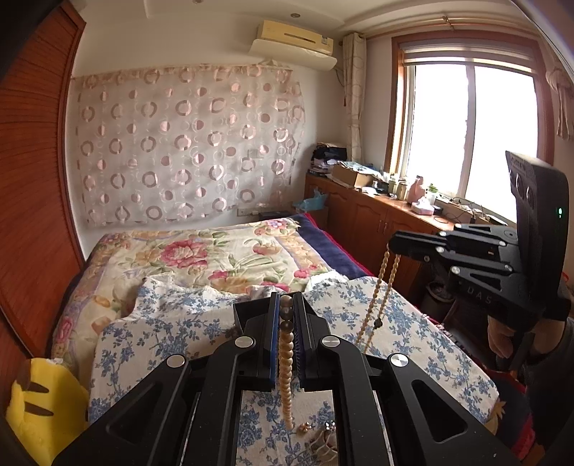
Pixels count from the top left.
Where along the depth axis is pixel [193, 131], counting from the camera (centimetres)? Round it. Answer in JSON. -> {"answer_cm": 166}
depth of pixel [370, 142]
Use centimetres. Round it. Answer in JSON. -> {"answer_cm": 196}
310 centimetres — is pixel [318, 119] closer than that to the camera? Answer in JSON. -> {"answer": true}
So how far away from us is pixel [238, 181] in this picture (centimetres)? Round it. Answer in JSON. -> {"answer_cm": 207}
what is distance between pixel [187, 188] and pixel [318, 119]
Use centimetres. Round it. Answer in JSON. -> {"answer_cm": 154}
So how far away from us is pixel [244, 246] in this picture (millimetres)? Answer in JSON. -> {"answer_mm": 1250}
